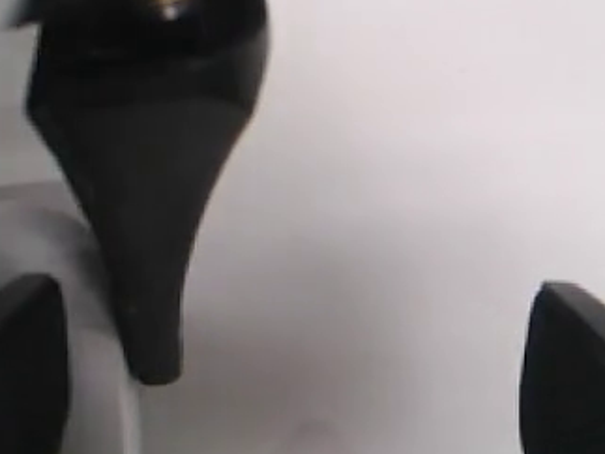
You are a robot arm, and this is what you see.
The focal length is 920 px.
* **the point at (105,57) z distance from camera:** 9 centimetres.
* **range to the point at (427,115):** 18 centimetres.
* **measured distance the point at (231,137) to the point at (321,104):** 8 centimetres.
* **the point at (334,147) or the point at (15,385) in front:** The point at (15,385).
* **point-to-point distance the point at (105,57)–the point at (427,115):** 10 centimetres.
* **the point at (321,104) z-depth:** 17 centimetres.
